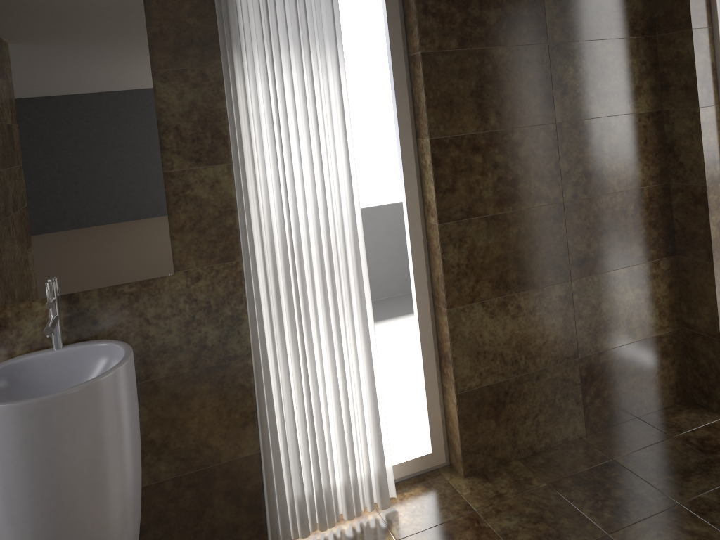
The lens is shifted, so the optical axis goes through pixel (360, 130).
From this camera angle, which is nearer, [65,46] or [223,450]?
[65,46]

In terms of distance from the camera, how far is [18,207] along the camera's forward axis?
1970 mm

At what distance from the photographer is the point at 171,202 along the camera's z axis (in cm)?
215

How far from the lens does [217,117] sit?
2204 mm

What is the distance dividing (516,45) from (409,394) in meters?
2.03

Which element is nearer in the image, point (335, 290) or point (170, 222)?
point (170, 222)

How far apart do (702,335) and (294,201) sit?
2.08 metres

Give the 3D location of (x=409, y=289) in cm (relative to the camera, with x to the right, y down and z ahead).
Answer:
(43, 138, 528)

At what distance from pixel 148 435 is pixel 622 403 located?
2101mm

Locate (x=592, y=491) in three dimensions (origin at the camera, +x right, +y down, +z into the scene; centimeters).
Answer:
(91, 141, 237)

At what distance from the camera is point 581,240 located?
276 centimetres

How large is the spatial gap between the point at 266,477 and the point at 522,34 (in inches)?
79.9

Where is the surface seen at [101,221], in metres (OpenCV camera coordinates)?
(-0.87, 0.31, 2.06)

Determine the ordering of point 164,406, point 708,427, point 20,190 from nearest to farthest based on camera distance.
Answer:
point 20,190 → point 164,406 → point 708,427

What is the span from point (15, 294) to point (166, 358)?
54cm

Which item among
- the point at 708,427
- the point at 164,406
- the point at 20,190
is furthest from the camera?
the point at 708,427

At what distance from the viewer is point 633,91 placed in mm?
2881

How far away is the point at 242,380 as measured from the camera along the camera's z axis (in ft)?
7.29

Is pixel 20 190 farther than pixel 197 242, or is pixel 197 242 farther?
pixel 197 242

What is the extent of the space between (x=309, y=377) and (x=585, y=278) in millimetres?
1331

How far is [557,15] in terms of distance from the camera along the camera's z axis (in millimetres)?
2735

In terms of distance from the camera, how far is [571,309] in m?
2.74

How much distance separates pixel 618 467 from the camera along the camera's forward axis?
2500 mm
